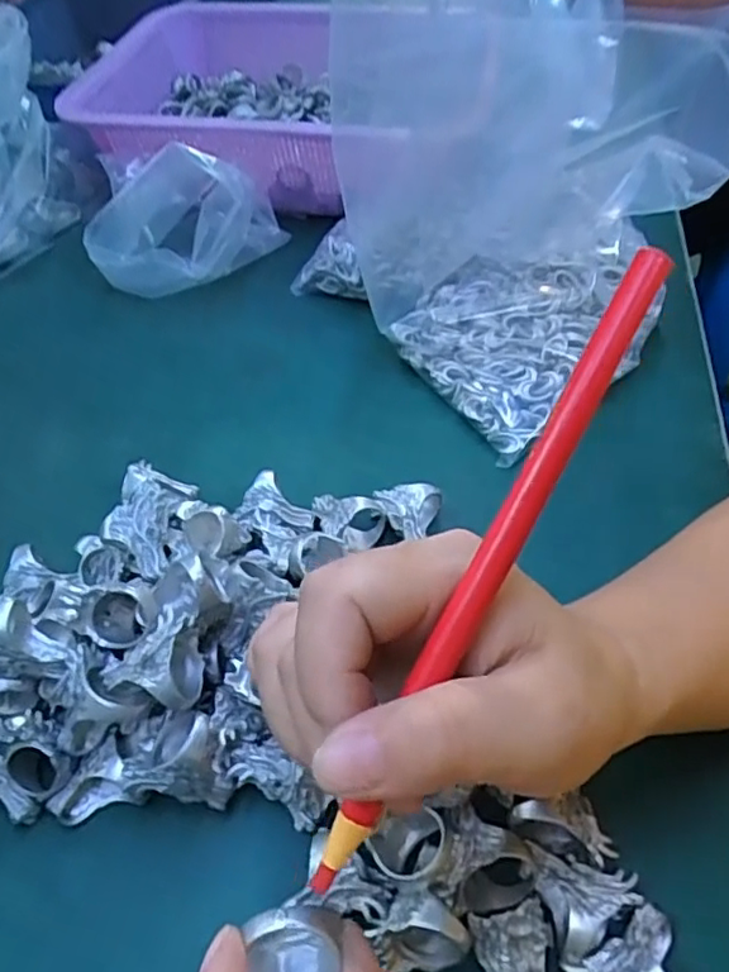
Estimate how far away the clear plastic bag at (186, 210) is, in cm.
47.4
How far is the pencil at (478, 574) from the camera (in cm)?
17.1
